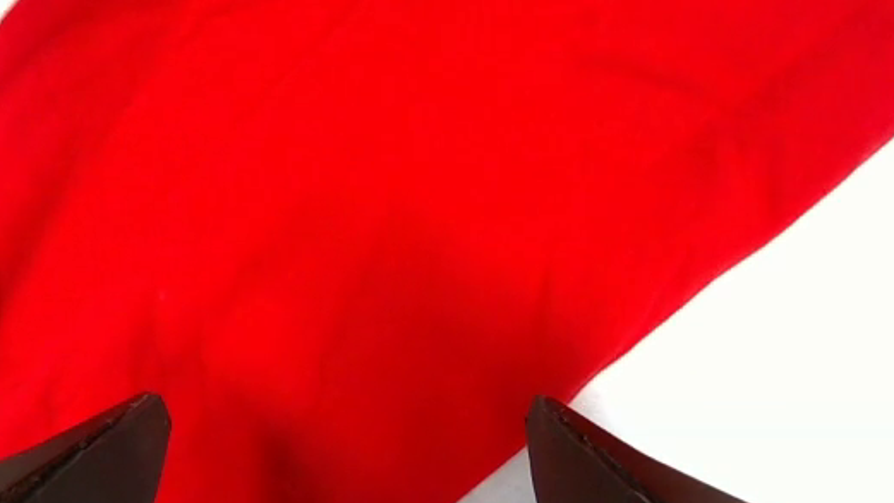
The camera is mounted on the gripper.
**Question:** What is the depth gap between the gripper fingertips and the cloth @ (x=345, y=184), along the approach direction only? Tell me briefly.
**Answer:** Roughly 80mm.

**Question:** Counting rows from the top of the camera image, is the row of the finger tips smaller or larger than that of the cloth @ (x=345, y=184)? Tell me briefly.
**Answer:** The row number is larger for the finger tips.

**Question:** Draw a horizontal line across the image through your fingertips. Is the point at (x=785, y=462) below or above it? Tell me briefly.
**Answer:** The point at (x=785, y=462) appears below the fingertips in the image.

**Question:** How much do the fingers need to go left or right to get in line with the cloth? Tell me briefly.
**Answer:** Best guess: 3mm left.

